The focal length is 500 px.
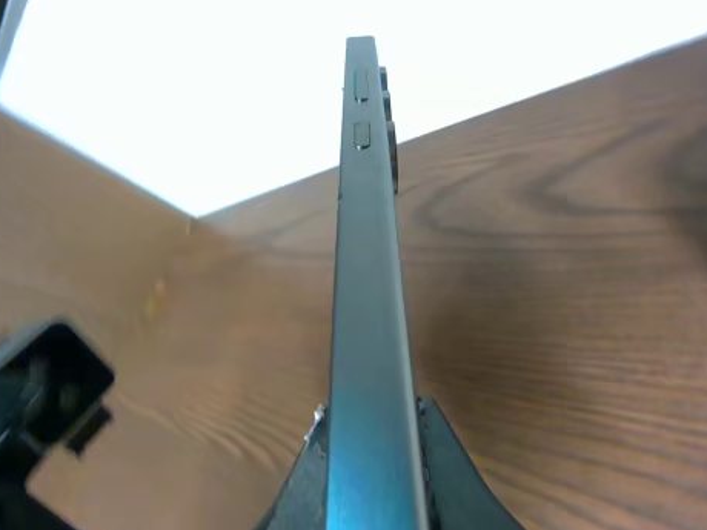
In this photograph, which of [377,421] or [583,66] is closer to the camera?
[377,421]

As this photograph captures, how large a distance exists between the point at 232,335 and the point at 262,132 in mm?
250

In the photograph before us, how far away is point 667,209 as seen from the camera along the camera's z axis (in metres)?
0.29

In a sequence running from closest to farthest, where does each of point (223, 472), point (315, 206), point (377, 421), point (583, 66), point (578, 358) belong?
point (377, 421) → point (578, 358) → point (583, 66) → point (223, 472) → point (315, 206)

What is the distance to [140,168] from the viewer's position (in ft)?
2.67

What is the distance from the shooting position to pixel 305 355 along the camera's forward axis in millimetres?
486

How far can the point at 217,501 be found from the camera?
47.8 cm

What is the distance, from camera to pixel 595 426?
265 mm

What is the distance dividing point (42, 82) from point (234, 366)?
1.516 feet

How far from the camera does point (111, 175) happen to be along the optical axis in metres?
0.84

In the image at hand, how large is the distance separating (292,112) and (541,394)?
0.40 m

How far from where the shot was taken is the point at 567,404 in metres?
0.28

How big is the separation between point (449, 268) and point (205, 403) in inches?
13.76

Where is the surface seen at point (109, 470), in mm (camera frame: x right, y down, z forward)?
(-332, 282, 686)

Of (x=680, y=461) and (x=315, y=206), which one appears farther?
(x=315, y=206)

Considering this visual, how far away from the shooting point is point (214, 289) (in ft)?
2.36

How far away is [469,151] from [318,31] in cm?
16.9

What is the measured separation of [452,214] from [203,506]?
0.37 meters

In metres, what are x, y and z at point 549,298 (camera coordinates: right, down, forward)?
(0.128, 0.022, 0.321)

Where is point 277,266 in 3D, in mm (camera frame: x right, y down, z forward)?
(-93, 2, 616)

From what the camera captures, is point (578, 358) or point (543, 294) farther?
point (543, 294)

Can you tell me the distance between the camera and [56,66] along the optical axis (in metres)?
0.62

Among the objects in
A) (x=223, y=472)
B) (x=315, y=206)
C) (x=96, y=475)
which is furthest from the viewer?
(x=96, y=475)
